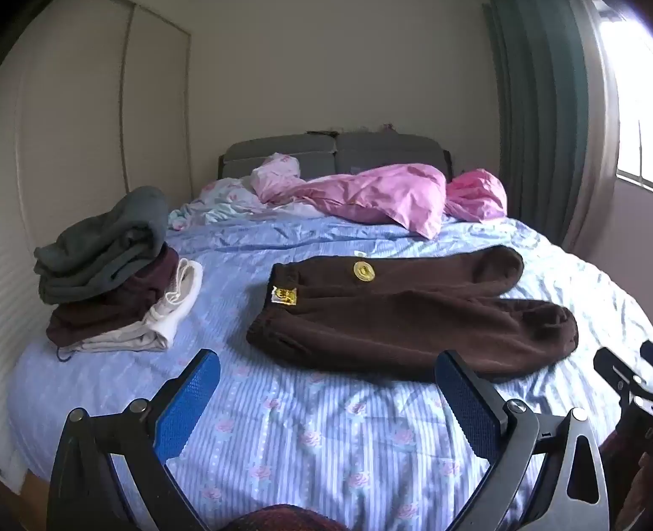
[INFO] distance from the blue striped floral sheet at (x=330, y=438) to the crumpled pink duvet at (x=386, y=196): 26.7 inches.
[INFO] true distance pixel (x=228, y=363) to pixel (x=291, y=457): 6.4 inches.
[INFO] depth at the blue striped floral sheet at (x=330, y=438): 9.2 inches.
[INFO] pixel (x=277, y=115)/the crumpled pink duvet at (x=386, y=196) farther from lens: Pixel (x=277, y=115).
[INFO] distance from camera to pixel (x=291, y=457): 8.5 inches.
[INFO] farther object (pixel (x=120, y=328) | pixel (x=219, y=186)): Pixel (x=219, y=186).
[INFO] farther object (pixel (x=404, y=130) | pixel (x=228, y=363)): Pixel (x=404, y=130).
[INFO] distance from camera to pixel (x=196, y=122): 76.5 inches.
